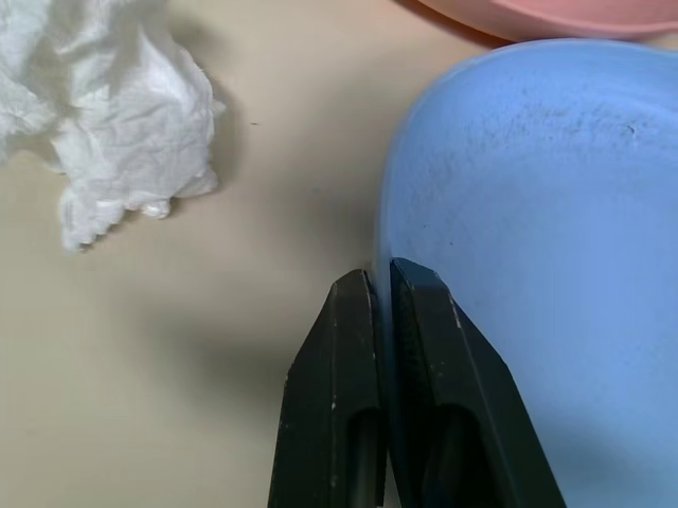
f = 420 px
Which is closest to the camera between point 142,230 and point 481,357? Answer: point 481,357
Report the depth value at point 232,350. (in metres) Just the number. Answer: 0.103
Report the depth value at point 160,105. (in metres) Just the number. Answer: 0.099
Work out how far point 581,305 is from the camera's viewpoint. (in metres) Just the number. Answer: 0.116
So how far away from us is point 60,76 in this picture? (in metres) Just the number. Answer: 0.085
